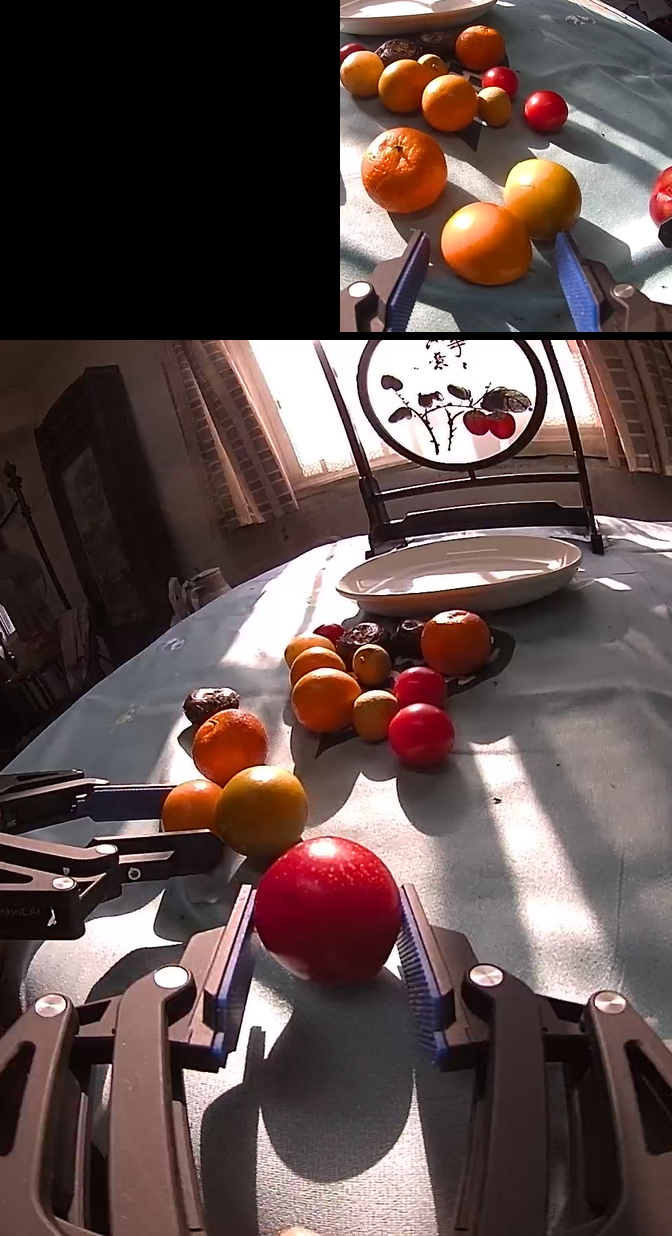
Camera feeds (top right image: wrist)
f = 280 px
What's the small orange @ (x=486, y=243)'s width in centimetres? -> 3.8 cm.
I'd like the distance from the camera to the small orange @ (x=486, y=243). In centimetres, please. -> 10.6 cm.
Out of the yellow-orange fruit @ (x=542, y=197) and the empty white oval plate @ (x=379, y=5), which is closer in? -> The yellow-orange fruit.
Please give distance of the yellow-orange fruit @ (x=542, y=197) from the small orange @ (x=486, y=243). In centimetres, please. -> 3.4 cm.
